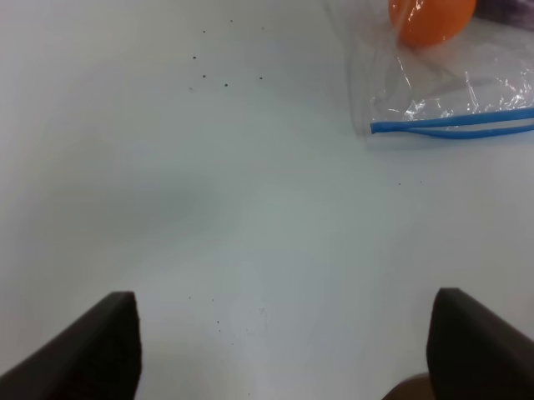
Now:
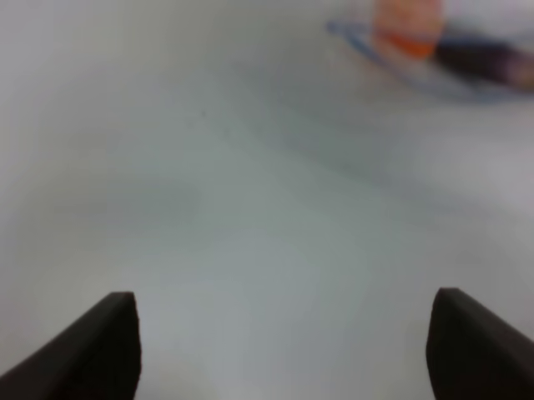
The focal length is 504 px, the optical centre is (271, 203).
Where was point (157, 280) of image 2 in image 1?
[171, 236]
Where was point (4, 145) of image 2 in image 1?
[4, 114]
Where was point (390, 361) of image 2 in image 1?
[422, 298]
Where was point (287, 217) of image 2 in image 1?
[301, 162]
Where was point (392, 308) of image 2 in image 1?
[421, 245]
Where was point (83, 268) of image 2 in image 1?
[93, 230]
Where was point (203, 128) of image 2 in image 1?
[206, 80]
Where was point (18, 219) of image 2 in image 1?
[24, 187]
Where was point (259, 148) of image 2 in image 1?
[267, 95]
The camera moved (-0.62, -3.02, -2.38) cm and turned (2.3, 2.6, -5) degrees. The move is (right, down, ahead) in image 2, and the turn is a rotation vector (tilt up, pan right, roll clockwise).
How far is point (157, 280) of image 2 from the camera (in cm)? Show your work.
Same point in image 1: (171, 236)
Lens distortion: small
With the camera's turn undone = (171, 236) rotated by (-2.3, -2.6, 5) degrees = (143, 247)
Parallax in y = 247 − 280 = -33 px
Pixels from centre = 247 − 203 = 44 px
Depth = (focal length × move down − pixels from centre × move ahead) / parallax = (504 × (-3.02) − 44 × (-2.38)) / (-33) = (-1522.08 − (-104.72)) / (-33) = -1417.36 / (-33) = 43.0 cm
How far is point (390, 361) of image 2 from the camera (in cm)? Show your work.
Same point in image 1: (422, 298)
Lens distortion: small
With the camera's turn undone = (422, 298) rotated by (-2.3, -2.6, 5) degrees = (389, 330)
Parallax in y = 330 − 361 = -31 px
Pixels from centre = 330 − 203 = 127 px
Depth = (focal length × move down − pixels from centre × move ahead) / parallax = (504 × (-3.02) − 127 × (-2.38)) / (-31) = (-1522.08 − (-302.26)) / (-31) = -1219.82 / (-31) = 39.3 cm
